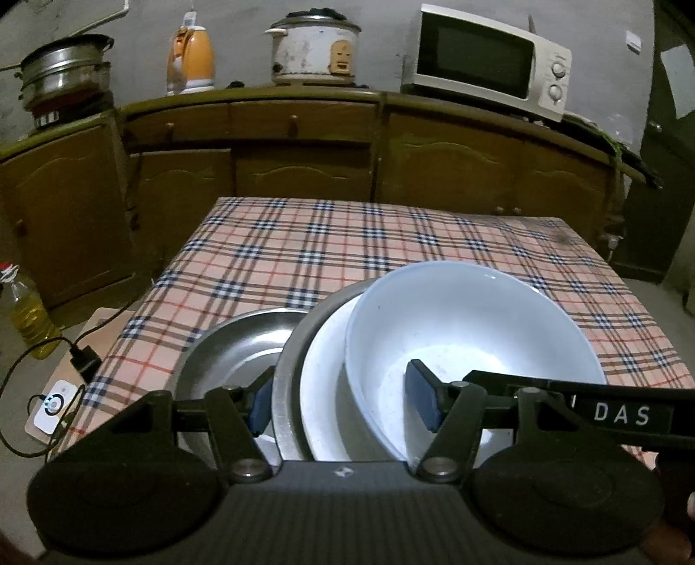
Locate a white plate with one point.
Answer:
(326, 391)

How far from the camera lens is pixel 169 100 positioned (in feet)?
2.127

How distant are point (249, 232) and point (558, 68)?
2.950 ft

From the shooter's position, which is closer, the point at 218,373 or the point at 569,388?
the point at 569,388

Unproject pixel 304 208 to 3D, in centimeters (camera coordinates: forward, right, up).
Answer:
(61.7, -8.3, 17.3)

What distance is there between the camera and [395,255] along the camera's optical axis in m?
0.506

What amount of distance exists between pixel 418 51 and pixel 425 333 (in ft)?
2.596

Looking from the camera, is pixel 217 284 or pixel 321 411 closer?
pixel 321 411

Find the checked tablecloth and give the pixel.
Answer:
[347,243]

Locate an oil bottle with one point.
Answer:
(26, 313)

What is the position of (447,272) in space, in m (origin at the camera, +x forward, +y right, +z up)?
(0.164, 0.053, 0.013)

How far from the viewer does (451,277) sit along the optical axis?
0.166m

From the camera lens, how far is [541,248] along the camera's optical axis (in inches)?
23.41

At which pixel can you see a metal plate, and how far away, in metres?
(286, 391), 0.117 metres

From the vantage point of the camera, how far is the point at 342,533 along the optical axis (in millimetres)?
43

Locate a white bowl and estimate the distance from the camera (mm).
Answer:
[469, 330], 173 mm

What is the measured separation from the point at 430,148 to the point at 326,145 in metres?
0.253

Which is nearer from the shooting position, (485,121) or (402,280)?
(402,280)

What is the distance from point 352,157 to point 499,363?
2.291 ft

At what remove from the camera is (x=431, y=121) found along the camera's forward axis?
67.3cm

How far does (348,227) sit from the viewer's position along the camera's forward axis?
56.6cm

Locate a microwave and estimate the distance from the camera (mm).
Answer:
(491, 60), 611 mm

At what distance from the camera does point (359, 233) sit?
55.3cm
